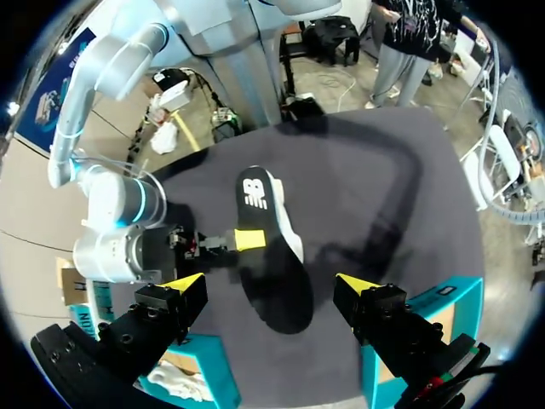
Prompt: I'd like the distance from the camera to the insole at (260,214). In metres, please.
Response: 0.255 m

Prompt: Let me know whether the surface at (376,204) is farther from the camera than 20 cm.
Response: yep

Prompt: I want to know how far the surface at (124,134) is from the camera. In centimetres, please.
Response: 172.9 cm

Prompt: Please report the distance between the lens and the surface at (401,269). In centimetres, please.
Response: 37.9 cm

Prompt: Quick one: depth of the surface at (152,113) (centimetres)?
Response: 178.5 cm

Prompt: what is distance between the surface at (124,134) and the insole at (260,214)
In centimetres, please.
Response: 271.9 cm

